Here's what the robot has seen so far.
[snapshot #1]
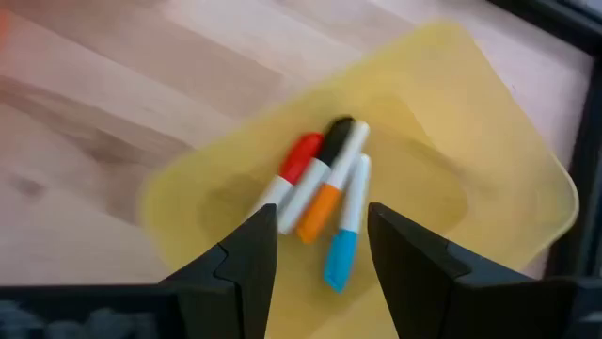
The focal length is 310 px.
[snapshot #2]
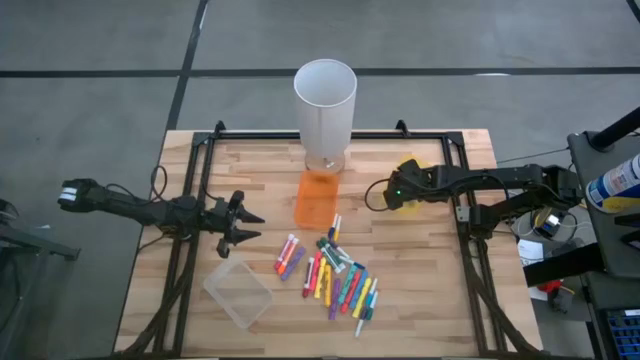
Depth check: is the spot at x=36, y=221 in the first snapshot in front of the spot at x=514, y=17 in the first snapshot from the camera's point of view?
Yes.
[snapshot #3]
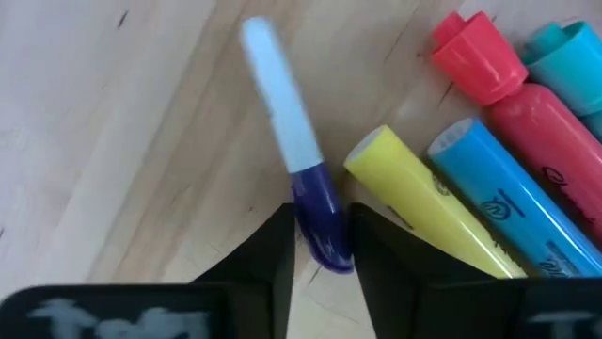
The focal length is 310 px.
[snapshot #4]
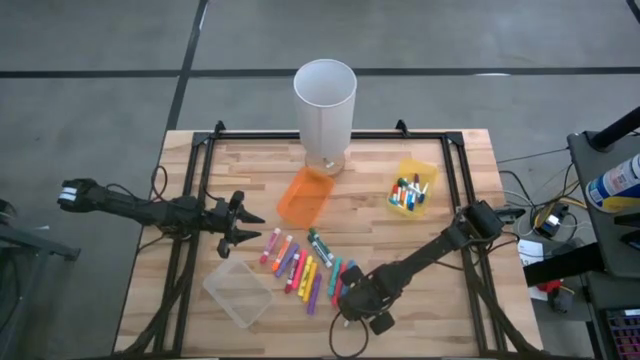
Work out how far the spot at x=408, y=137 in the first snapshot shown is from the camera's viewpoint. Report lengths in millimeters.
221 mm.
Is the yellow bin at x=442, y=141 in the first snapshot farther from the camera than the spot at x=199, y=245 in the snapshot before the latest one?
Yes.
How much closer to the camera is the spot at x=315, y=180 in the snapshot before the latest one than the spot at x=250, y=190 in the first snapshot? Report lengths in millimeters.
114 mm.
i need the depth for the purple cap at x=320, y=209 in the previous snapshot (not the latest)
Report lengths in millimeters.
87 mm.
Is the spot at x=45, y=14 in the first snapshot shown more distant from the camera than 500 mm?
No.
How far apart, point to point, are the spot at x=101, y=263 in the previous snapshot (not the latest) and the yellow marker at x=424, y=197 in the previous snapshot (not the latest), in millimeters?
107 mm.
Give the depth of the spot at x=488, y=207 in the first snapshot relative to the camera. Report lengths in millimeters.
221 mm.
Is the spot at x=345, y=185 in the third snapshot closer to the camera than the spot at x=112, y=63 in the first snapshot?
Yes.
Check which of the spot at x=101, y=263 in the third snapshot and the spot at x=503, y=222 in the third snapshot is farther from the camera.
The spot at x=101, y=263 in the third snapshot.
